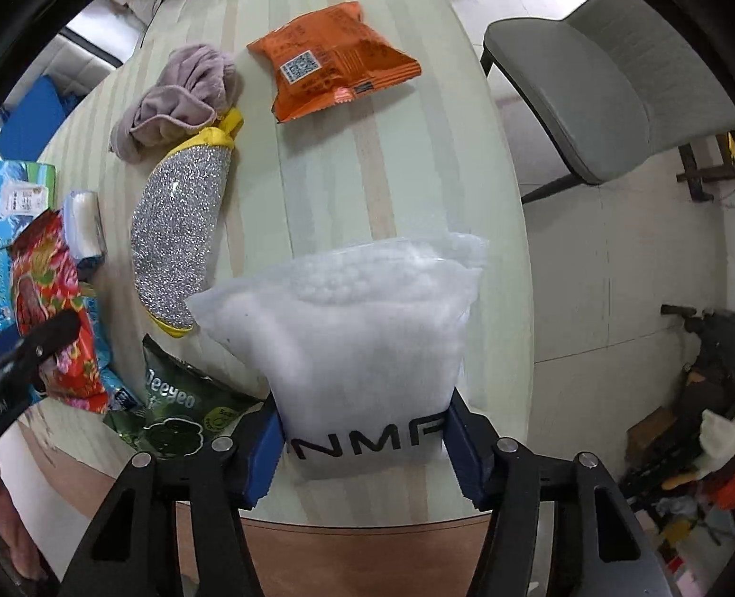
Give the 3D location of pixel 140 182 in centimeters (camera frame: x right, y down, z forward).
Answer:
(-16.7, -8.8, 15.5)

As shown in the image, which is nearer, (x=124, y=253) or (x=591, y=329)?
(x=124, y=253)

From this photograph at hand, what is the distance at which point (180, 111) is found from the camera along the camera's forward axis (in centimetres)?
11.0

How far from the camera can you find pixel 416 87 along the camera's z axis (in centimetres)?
13.3

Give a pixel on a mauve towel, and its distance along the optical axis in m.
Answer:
[177, 104], 0.108 m

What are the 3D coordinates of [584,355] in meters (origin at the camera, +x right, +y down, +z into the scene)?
(0.807, 0.201, 0.847)

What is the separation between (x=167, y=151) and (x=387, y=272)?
179mm

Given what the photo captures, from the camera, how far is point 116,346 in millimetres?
178

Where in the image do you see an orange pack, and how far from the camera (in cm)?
(333, 61), 10.4 cm

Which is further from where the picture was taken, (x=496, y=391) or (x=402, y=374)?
(x=496, y=391)

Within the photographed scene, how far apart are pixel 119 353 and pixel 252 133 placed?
0.206m

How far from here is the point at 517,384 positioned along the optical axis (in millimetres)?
153

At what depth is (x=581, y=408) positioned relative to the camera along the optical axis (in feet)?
2.873

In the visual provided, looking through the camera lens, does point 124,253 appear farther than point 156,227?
Yes

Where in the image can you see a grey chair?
(603, 85)

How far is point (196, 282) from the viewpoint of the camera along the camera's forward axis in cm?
14.5

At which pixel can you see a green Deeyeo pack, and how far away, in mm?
(177, 407), 133 mm

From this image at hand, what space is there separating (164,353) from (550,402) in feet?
3.761

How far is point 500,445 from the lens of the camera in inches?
2.90

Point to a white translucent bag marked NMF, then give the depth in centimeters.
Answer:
[362, 350], 10.4 centimeters

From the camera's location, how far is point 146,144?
0.400 ft

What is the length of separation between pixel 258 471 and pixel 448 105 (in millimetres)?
187
